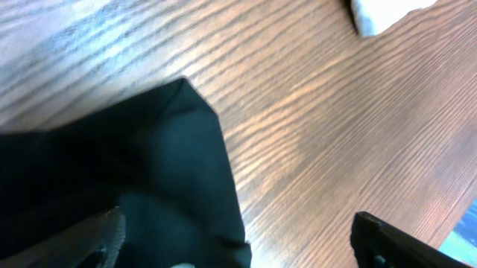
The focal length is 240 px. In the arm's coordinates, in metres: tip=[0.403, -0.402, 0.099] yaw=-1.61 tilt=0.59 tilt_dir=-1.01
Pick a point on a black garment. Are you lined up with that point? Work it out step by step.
Black garment: at (136, 158)
Where the gripper would land: (176, 166)
Gap right in the picture ≈ -0.026 m
Gap up in the picture ≈ 0.008 m
Picture right, in the arm's axes = (cos(yaw), sin(yaw)) = (cos(-1.61), sin(-1.61)) = (-0.039, -0.999)
Picture up, in the arm's axes = (-sin(yaw), cos(yaw)) = (0.999, -0.039)
Move = gap right × picture right + gap up × picture up = -0.026 × (-0.039, -0.999) + 0.008 × (0.999, -0.039) = (0.009, 0.026) m
Goal = tip + move = (0.403, -0.402) + (0.009, 0.026) = (0.412, -0.376) m
Distance to move = √(0.009² + 0.026²) = 0.028 m
Lined up (within 0.02 m)? 0.028 ≥ 0.02, so no
